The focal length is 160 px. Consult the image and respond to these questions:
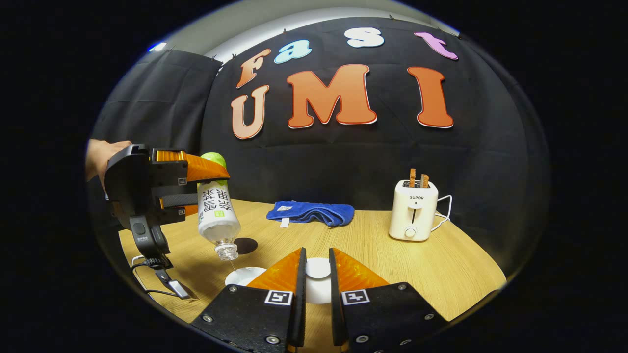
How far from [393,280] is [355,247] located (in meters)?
0.151

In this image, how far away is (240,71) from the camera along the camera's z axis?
2.204 ft

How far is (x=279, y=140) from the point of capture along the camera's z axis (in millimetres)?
632

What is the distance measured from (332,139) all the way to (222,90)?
88.0cm

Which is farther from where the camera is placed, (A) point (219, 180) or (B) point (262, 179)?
(B) point (262, 179)

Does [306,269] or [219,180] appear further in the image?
[219,180]

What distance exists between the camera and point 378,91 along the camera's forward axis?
43.0 cm

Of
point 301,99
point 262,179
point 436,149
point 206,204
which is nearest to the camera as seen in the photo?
point 206,204

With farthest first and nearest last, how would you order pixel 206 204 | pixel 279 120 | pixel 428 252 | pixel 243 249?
1. pixel 279 120
2. pixel 243 249
3. pixel 428 252
4. pixel 206 204

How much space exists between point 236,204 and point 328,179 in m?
0.509

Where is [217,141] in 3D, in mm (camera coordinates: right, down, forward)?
(-598, -272, 792)

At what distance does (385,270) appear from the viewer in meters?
0.236

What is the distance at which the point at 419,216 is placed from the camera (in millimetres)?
295

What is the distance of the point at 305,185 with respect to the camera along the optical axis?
0.643 meters

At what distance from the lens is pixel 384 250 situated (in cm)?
31.2

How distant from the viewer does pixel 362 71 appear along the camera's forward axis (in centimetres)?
42.9

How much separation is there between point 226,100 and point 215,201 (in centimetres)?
90.6

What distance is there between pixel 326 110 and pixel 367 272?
1.882 ft

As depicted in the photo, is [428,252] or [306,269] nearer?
[306,269]

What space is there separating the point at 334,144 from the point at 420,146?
30.7cm

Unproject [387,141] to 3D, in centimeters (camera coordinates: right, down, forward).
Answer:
(24.0, -15.1, 47.0)

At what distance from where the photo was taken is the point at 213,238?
6.02 inches

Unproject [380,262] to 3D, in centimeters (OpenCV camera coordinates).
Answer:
(13.7, 19.5, 26.8)
